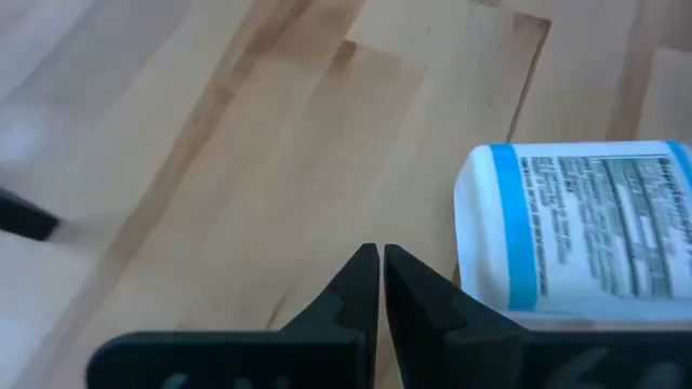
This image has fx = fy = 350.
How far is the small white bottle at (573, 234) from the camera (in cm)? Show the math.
True span ≈ 4.7 cm
Edge pixels: (573, 144), (573, 318)
Span in the image = 318 - 144 = 174 px
Depth = focal length × true span / span in the image = 350 × 4.7 / 174 = 9.5 cm
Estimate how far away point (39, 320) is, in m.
0.13
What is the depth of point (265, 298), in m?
0.13
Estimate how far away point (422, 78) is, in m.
0.16
